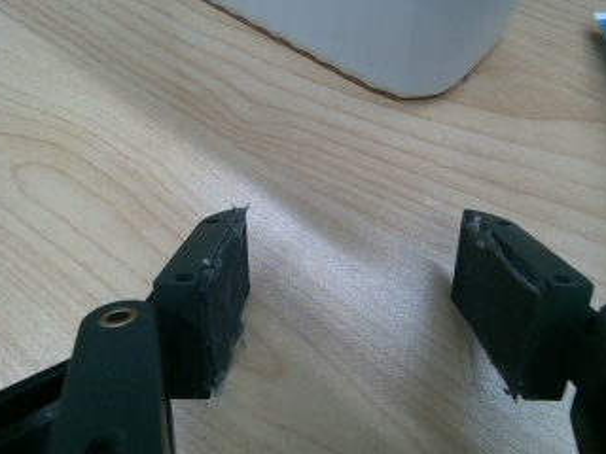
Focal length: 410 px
> How far does point (88, 188) lie from the point of view of this shot?
A) 23.8 centimetres B) 86.0 centimetres C) 12.6 centimetres D) 45.3 centimetres
C)
> Estimate the camera's range to point (334, 61).
A) 3.3 centimetres B) 14.0 centimetres C) 6.8 centimetres
B)
> What distance is point (40, 142) from the camera at?
A) 28.9 centimetres B) 13.5 centimetres
B)
> Estimate the camera's range to point (250, 279).
A) 11.0 centimetres B) 6.0 centimetres
A)
> dist point (372, 400) to point (343, 212)?
A) 5.1 centimetres B) 9.2 centimetres
A)
> Tell me if point (372, 400) is farther away than point (343, 212).
A) No B) Yes
A)
> Please tell me the depth of point (213, 263) as seen from the camera.
A) 20.2 centimetres B) 12.0 centimetres C) 7.1 centimetres
C)
> Could you work out the distance between point (40, 142) and point (213, 263)?
A) 3.4 centimetres B) 10.0 centimetres C) 5.8 centimetres D) 17.0 centimetres
B)
